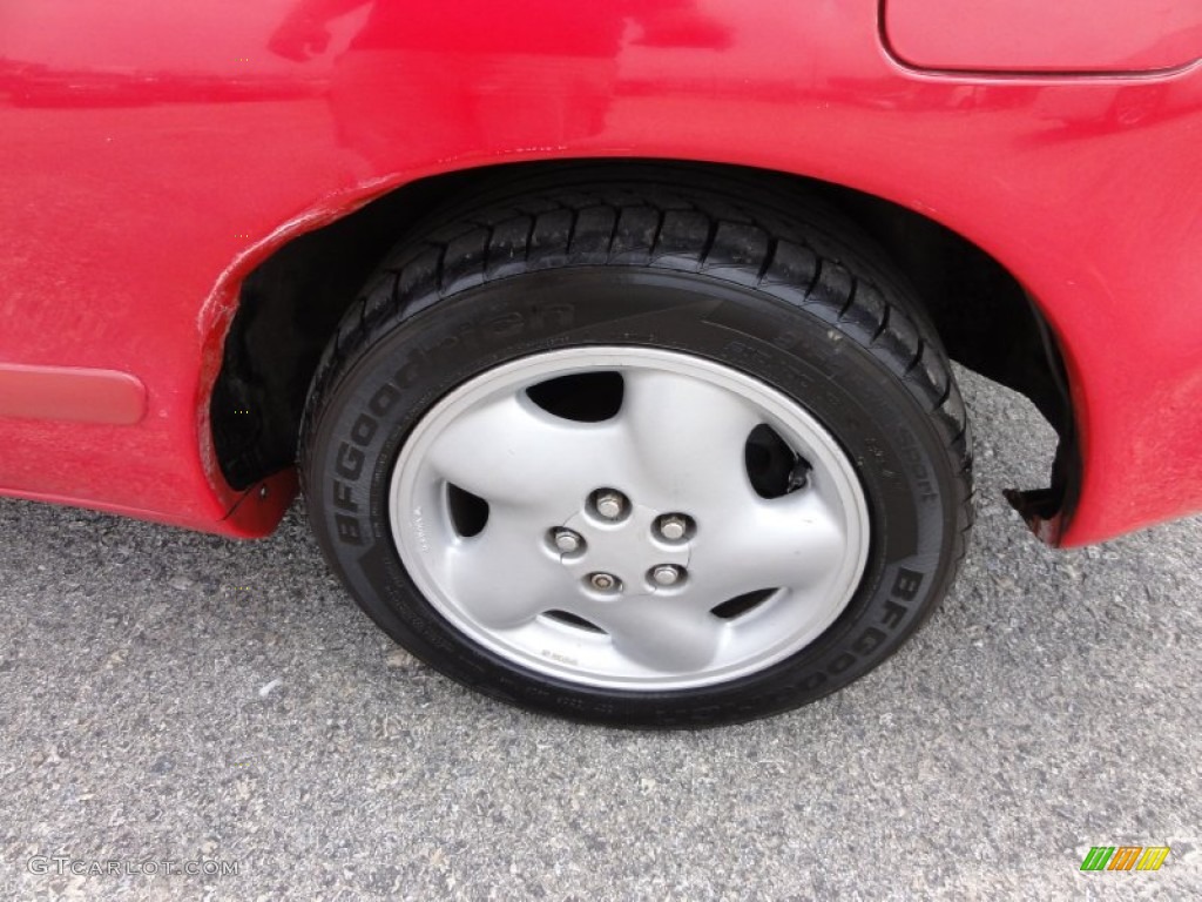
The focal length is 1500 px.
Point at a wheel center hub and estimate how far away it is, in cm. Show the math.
Position in the image: (622, 552)
Edge pixels: (560, 553), (690, 557)
Span in the image = sqrt((690 - 560)**2 + (557 - 553)**2) = 130 px
Real span ~ 11.8 cm
Distance = focal length * real span / span in the image = 1500 * 11.8 / 130 = 136.2 cm
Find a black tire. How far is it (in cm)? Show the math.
Position in the image: (676, 301)
Edge pixels: (324, 358), (968, 436)
Span in the image = sqrt((968 - 324)**2 + (436 - 358)**2) = 649 px
Real span ~ 53.9 cm
Distance = focal length * real span / span in the image = 1500 * 53.9 / 649 = 124.6 cm
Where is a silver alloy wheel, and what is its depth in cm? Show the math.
Position in the image: (627, 552)
Edge pixels: (392, 495), (864, 552)
Span in the image = sqrt((864 - 392)**2 + (552 - 495)**2) = 475 px
Real span ~ 42.8 cm
Distance = focal length * real span / span in the image = 1500 * 42.8 / 475 = 135.2 cm
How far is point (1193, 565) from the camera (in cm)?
170.1
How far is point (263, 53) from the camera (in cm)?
111.2
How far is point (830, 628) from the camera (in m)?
1.400
